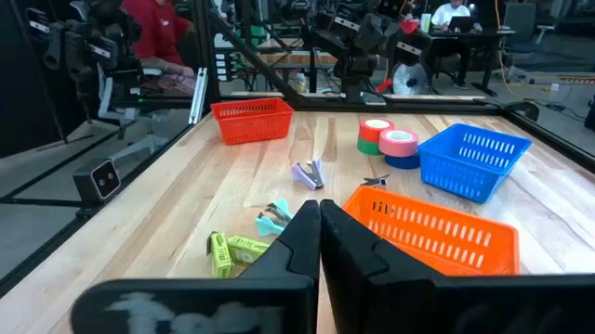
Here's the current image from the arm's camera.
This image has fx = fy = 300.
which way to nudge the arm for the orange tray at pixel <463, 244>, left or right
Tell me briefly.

Right, no doubt.

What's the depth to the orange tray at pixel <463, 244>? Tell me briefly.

Around 29.8 cm.

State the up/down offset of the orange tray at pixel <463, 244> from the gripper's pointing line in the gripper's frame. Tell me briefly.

12.1 cm down in the wrist view.

